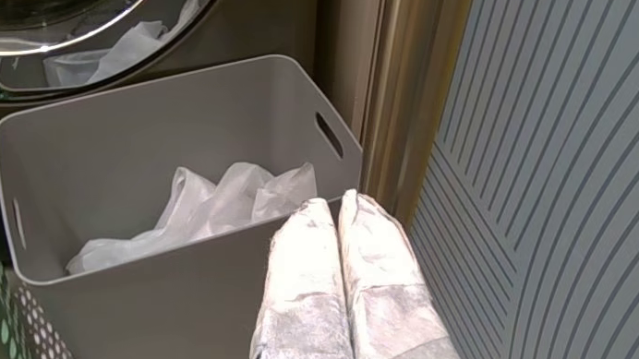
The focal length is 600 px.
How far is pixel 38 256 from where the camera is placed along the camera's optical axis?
59.2 centimetres

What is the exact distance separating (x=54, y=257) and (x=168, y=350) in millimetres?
175

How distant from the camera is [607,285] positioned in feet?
0.91

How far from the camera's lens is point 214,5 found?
65.2 cm

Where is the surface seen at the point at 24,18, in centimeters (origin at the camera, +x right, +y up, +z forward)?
(-29.9, 16.2, 60.4)

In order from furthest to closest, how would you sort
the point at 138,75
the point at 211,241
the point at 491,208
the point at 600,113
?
the point at 138,75, the point at 211,241, the point at 491,208, the point at 600,113

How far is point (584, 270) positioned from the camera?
28.7cm

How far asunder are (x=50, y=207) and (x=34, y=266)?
160 millimetres

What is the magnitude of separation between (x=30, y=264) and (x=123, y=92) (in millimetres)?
224

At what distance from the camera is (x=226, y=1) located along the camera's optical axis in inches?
26.11

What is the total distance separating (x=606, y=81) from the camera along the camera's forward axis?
0.26 metres

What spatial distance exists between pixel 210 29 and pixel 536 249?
18.70 inches

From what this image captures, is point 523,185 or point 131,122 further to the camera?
point 131,122

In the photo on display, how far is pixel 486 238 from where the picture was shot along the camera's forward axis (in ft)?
1.18

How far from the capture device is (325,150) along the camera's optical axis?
2.210 feet

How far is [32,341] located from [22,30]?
38.8cm

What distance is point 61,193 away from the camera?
2.315ft

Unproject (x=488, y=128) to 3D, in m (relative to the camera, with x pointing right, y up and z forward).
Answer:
(0.095, 0.028, 0.345)

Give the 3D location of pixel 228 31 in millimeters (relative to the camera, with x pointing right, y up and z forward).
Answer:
(-104, 166, 689)

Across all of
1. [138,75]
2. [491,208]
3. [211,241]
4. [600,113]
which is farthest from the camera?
[138,75]

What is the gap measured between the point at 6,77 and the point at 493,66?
52.4 cm

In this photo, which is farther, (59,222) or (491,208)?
(59,222)

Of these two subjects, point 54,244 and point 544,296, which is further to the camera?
point 54,244
